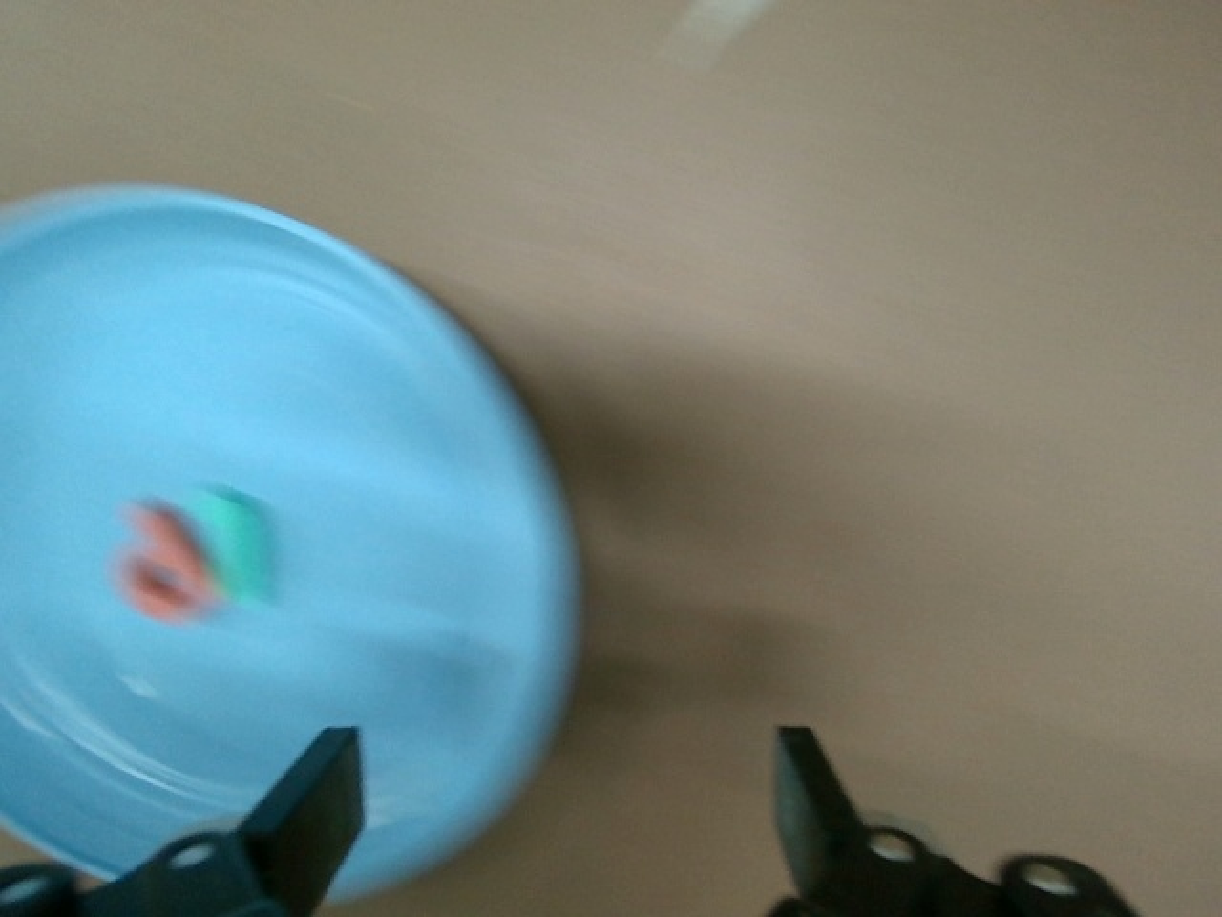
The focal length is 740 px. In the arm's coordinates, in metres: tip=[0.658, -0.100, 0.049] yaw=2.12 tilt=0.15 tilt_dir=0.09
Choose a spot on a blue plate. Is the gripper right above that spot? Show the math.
Blue plate: at (346, 383)
Where the gripper would land: (594, 635)
Gap right in the picture ≈ -0.066 m
Gap up in the picture ≈ 0.077 m
Picture right, in the arm's axes = (cos(yaw), sin(yaw)) = (cos(2.12), sin(2.12)) = (-0.522, 0.853)
Picture up, in the arm's axes = (-sin(yaw), cos(yaw)) = (-0.853, -0.522)
Move = gap right * picture right + gap up * picture up = -0.066 * (-0.522, 0.853) + 0.077 * (-0.853, -0.522) = (-0.031, -0.096) m
Target = tip + move = (0.658, -0.100) + (-0.031, -0.096) = (0.627, -0.196) m
Distance to move = sqrt((-0.031)^2 + (-0.096)^2) = 0.101 m
Lined up (within 0.02 m)? 0.101 >= 0.02, so no
